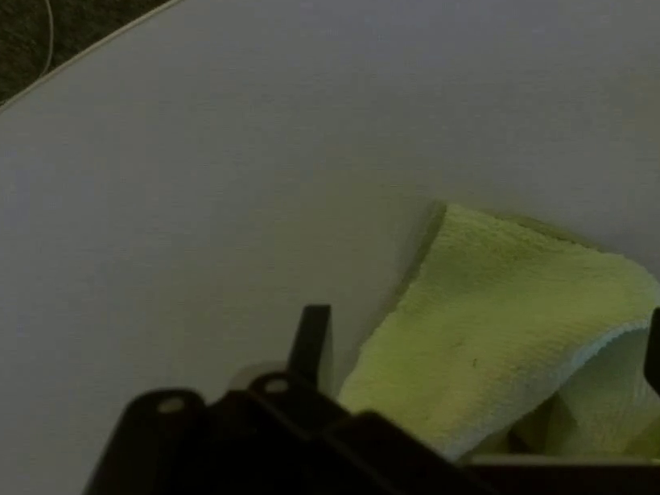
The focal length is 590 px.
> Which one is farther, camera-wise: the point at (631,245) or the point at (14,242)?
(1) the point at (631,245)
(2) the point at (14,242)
2
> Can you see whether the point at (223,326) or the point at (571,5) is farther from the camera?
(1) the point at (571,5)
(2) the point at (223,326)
2
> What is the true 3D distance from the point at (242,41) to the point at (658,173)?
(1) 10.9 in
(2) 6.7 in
2
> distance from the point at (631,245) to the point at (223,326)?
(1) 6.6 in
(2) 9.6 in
1
